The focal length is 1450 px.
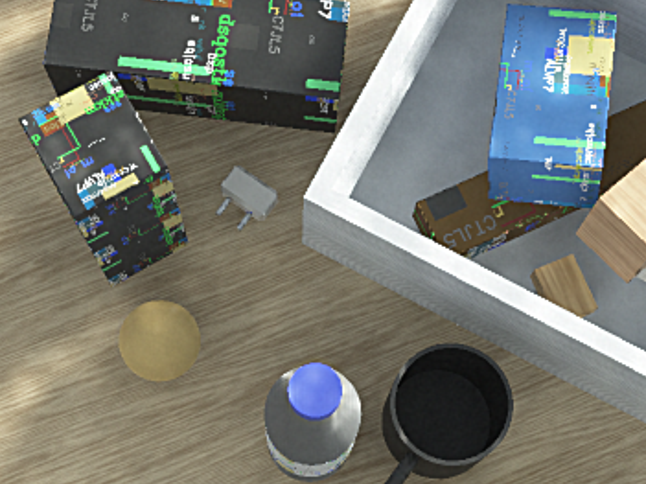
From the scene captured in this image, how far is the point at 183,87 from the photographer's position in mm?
1026

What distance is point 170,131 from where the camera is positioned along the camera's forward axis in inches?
42.57

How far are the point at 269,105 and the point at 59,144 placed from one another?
0.677ft

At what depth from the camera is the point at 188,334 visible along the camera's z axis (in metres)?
0.99

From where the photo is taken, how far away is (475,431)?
102.6 centimetres

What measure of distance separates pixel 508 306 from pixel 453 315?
99 millimetres

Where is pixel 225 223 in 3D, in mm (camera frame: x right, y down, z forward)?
(-71, -13, 1064)

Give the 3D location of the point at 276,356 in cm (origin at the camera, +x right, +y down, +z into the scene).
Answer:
(-3.3, 8.2, 104.0)

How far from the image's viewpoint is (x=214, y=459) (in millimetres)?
1021

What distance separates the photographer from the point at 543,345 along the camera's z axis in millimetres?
980

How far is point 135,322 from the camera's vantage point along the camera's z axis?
992mm

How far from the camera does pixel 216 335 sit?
1043 mm
